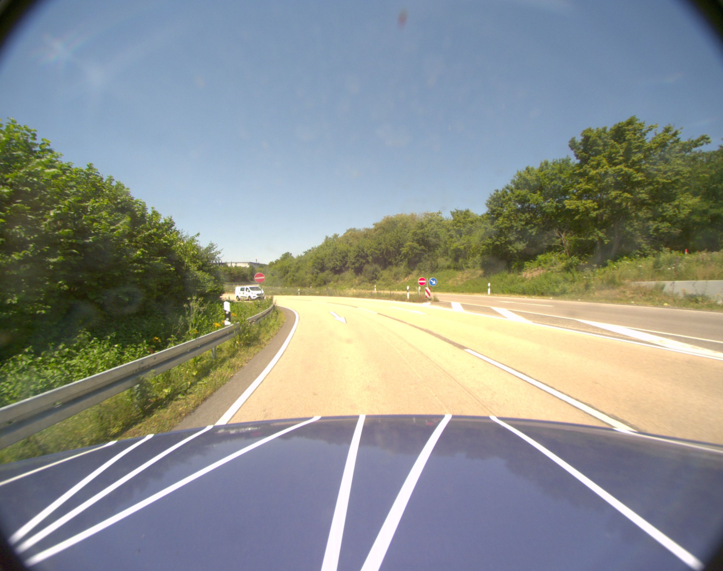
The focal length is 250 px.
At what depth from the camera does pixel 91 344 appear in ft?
19.0

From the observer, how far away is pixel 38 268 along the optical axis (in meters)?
4.91

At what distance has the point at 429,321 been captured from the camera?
10.5m

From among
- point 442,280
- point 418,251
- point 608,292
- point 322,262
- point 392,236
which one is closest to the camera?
point 608,292

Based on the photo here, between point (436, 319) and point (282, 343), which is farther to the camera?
point (436, 319)

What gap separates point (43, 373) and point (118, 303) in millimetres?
3043

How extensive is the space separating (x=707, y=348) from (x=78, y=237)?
14.1m

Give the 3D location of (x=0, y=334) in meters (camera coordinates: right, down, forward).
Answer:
(-6.35, 0.80, 4.45)

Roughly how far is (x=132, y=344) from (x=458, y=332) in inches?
368

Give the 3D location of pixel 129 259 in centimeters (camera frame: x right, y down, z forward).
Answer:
(-625, -76, 681)

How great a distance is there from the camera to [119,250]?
651 cm

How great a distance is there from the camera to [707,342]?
5.80m

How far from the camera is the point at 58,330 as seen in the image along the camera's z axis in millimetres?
5863

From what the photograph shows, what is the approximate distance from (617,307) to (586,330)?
7.06 metres

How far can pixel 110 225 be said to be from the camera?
21.3ft

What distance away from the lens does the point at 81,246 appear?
5.75m

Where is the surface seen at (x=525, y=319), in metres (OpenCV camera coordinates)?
(6.32, 1.22, 9.86)

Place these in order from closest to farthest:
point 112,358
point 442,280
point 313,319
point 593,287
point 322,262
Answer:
point 112,358
point 313,319
point 593,287
point 442,280
point 322,262

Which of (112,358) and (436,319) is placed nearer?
(112,358)

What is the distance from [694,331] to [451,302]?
1162 centimetres

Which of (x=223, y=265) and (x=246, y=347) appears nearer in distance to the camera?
(x=246, y=347)

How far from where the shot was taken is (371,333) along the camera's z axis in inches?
340

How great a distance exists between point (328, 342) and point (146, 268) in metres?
5.85
